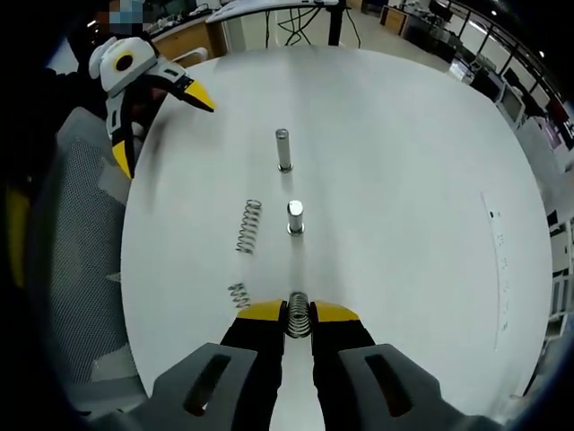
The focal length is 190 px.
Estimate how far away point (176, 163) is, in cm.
22.0
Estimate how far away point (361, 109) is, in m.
0.245
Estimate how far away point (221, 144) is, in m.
0.226
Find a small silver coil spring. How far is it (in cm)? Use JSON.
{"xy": [252, 215], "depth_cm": 19.4}
